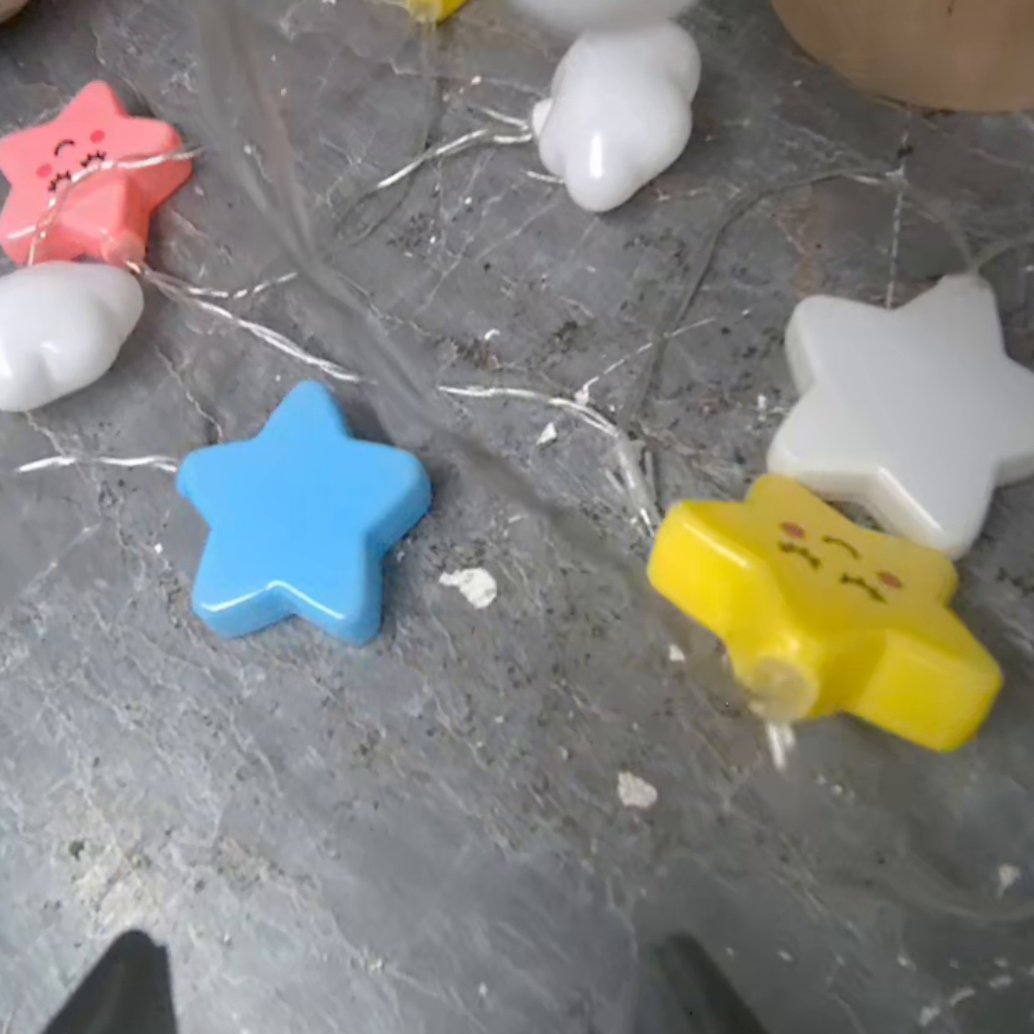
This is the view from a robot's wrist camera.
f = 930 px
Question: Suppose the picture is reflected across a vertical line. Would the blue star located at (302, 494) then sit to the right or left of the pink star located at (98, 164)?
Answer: Left.

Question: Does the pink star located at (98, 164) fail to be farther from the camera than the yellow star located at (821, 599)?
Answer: No.

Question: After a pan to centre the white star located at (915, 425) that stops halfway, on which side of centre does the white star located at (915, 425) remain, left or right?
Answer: Right.

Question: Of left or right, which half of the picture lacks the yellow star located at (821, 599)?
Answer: Left.

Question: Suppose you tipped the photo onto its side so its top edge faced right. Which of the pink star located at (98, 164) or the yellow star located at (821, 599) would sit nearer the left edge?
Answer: The yellow star.

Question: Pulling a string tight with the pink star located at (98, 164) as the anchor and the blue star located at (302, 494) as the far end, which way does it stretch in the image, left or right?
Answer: Right.

